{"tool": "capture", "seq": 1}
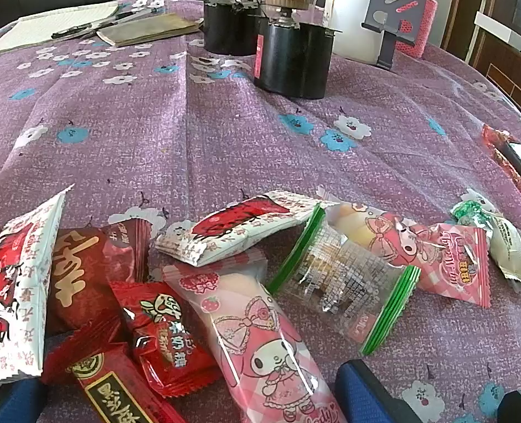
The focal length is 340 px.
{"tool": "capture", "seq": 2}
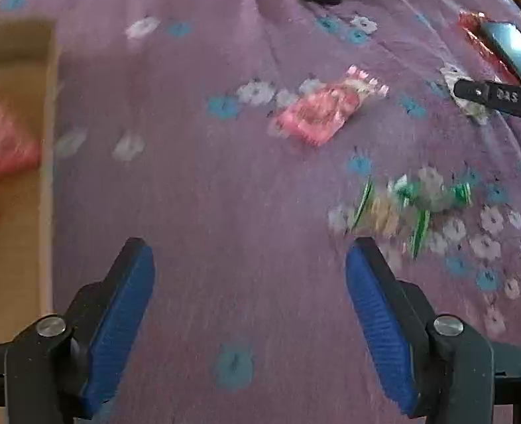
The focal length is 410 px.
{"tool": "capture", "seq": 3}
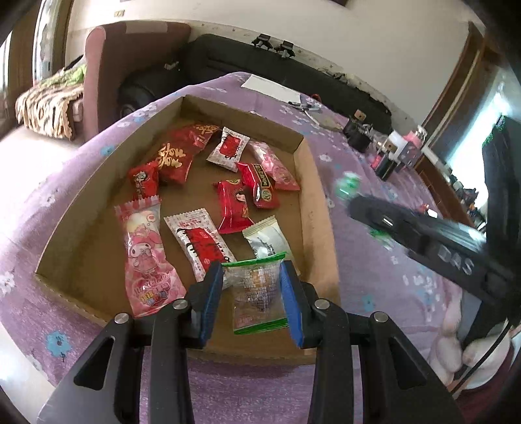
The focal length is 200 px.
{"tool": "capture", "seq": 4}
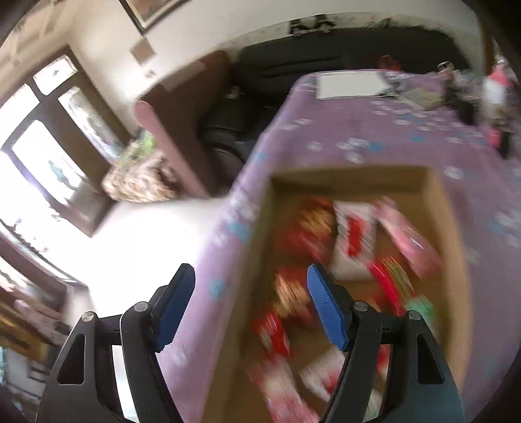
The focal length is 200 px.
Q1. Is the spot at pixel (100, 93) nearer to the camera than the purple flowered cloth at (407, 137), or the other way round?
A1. the purple flowered cloth at (407, 137)

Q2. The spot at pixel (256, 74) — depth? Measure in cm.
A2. It's about 123.0 centimeters away.

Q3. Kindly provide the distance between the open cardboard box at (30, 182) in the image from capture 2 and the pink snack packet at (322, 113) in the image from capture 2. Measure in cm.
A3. That's roughly 20.3 centimeters.

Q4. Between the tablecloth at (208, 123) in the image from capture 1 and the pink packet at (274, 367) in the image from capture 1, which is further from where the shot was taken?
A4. The tablecloth sits farther back.

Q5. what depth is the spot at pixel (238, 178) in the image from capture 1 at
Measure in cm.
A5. It's 17.7 centimeters away.

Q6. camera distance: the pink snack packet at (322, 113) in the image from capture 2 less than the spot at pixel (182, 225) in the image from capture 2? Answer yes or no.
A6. No.

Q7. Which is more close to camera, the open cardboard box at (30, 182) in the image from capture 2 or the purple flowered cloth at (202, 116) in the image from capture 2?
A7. The open cardboard box is closer to the camera.

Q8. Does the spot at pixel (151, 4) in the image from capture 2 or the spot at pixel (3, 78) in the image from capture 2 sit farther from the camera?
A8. My answer is the spot at pixel (151, 4) in the image from capture 2.

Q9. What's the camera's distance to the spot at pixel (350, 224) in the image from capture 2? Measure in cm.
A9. It's roughly 25.4 centimeters from the lens.

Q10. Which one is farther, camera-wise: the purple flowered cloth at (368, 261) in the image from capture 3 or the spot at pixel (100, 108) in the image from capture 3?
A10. The farther one is the spot at pixel (100, 108) in the image from capture 3.

